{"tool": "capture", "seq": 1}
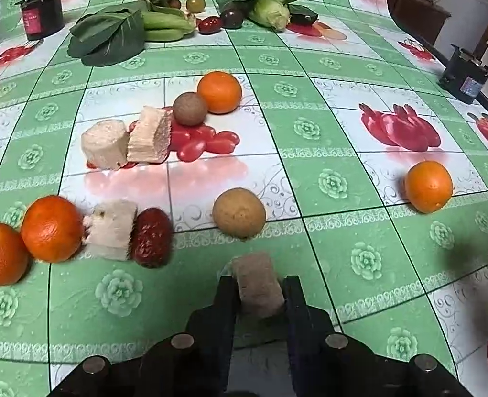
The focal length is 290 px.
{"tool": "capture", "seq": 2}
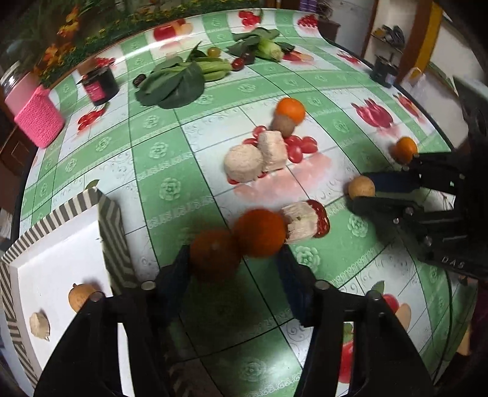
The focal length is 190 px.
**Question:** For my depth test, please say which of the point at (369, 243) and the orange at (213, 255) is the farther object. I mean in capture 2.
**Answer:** The point at (369, 243)

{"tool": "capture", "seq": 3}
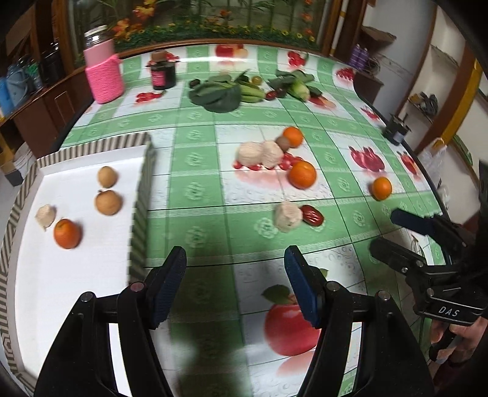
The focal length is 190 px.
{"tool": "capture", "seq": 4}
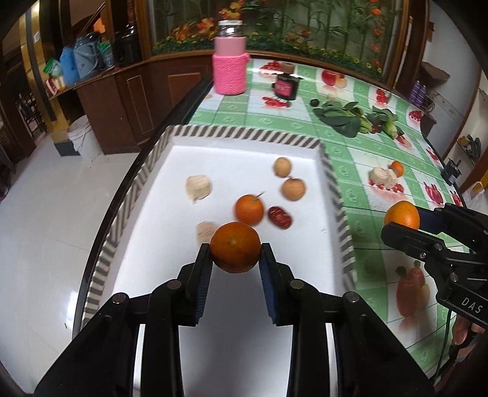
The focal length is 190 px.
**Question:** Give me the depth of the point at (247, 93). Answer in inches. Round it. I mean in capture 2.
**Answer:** About 8 inches

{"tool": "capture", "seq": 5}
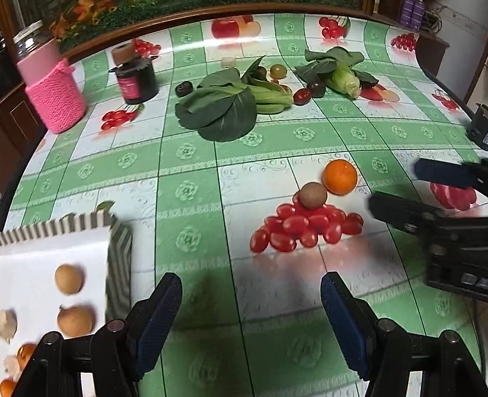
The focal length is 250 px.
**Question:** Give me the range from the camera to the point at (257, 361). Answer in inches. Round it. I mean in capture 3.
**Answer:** About 4 inches

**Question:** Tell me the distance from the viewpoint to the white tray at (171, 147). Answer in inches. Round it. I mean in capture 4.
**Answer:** About 10 inches

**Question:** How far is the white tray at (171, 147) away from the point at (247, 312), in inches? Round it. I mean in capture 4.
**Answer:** About 9 inches

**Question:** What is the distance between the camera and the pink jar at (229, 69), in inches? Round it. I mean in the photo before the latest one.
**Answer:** About 13 inches

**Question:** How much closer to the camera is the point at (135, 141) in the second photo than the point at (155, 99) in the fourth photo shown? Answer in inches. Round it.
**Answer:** 39 inches

